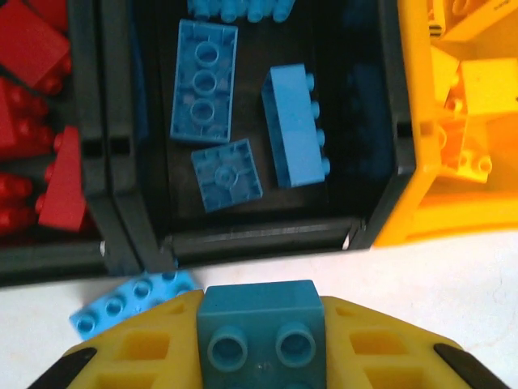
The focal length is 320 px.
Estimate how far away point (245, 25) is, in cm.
19.9
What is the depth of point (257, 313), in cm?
7.2
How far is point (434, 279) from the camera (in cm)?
21.5
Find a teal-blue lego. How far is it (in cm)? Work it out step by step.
Location: (146, 291)
Edge pixels: (73, 325), (189, 273)
Apparent size = sqrt((189 - 73)^2 + (325 - 273)^2) = 127 px
Physical size ≈ 6.3 cm
Distance from the camera = focal length * physical size / apparent size = 320 * 6.3 / 127 = 15.9 cm
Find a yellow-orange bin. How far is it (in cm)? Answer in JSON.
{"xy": [459, 44], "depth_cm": 22.1}
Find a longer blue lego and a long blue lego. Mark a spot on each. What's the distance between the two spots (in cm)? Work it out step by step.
Longer blue lego: at (261, 331), depth ≈ 7.2 cm
Long blue lego: at (205, 57), depth ≈ 17.5 cm
Difference in the image plane ≈ 11.1 cm
Depth difference = 17.5 - 7.2 = 10.3 cm
Total distance = sqrt(difference in the image plane^2 + depth difference^2) = sqrt(11.1^2 + 10.3^2) = 15.1 cm
